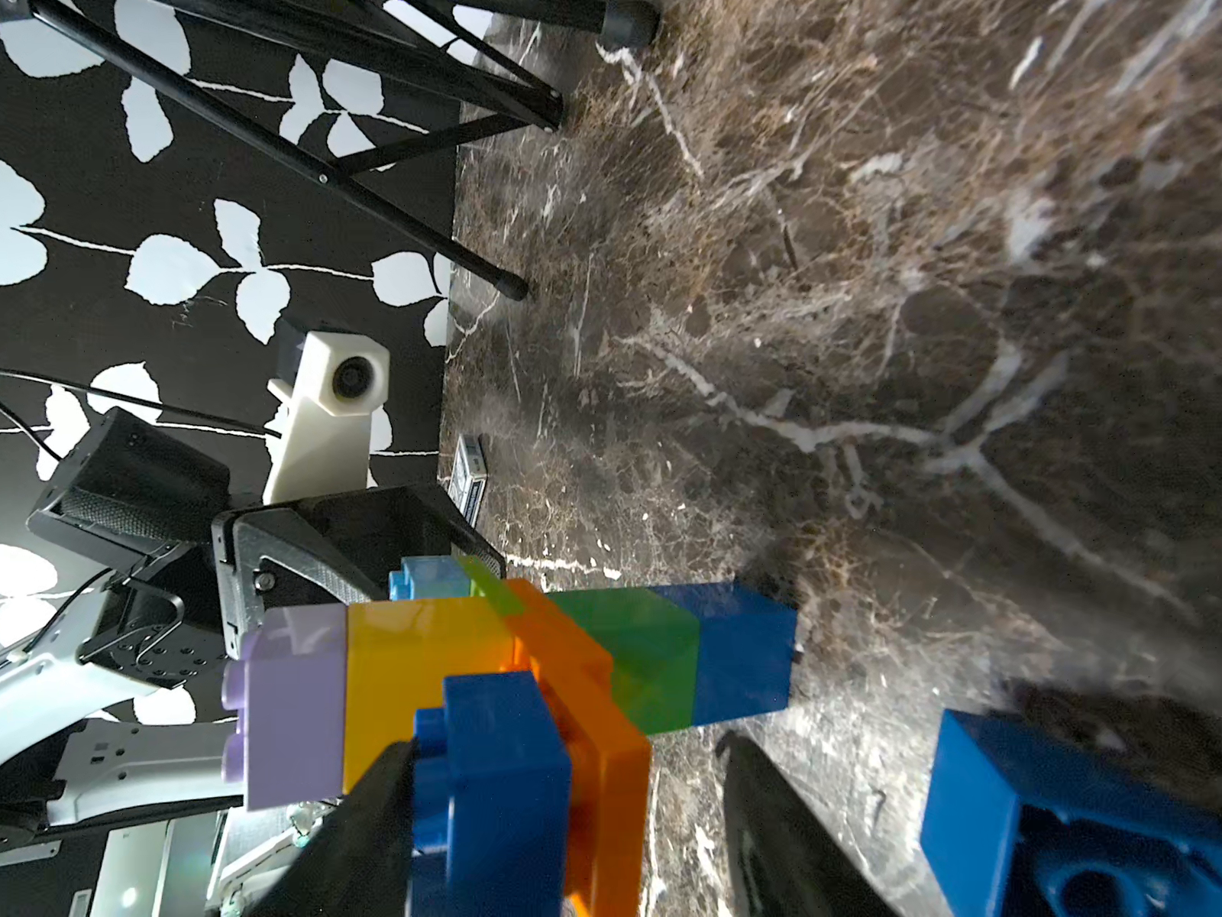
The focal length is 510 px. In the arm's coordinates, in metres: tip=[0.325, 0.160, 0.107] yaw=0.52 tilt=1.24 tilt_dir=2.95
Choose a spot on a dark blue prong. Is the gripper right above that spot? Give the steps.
Dark blue prong: pixel (495, 778)
Spot straight below the gripper: (905, 715)
Offset right in the image ≈ 0.010 m (measured in the arm's xy plane; from this camera angle, the point appears left of the landing spot)
Offset up in the image ≈ 0.003 m
Image right, in the arm's axes = (cos(yaw), sin(yaw)) = (cos(0.52), sin(0.52)) = (0.868, 0.497)
Image up, in the arm's axes = (-sin(yaw), cos(yaw)) = (-0.497, 0.868)
Move = offset right * image right + offset up * image up = 0.010 * (0.868, 0.497) + 0.003 * (-0.497, 0.868) = (0.007, 0.008) m
Goal = tip + move = (0.325, 0.160) + (0.007, 0.008) = (0.332, 0.168) m
Distance to move = sqrt(0.007^2 + 0.008^2) = 0.011 m
Lined up (within 0.02 m)? 0.011 < 0.02, so yes
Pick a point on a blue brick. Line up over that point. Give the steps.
Blue brick: pixel (1081, 826)
Spot straight below the gripper: (905, 715)
Offset right in the image ≈ 0.039 m
Offset up in the image ≈ -0.008 m
Image right, in the arm's axes = (cos(yaw), sin(yaw)) = (cos(0.52), sin(0.52)) = (0.868, 0.497)
Image up, in the arm's axes = (-sin(yaw), cos(yaw)) = (-0.497, 0.868)
Move = offset right * image right + offset up * image up = 0.039 * (0.868, 0.497) + (-0.008) * (-0.497, 0.868) = (0.038, 0.012) m
Goal = tip + move = (0.325, 0.160) + (0.038, 0.012) = (0.363, 0.172) m
Distance to move = sqrt(0.038^2 + 0.012^2) = 0.040 m
Lined up to begin with (within 0.02 m)? 0.040 >= 0.02, so no
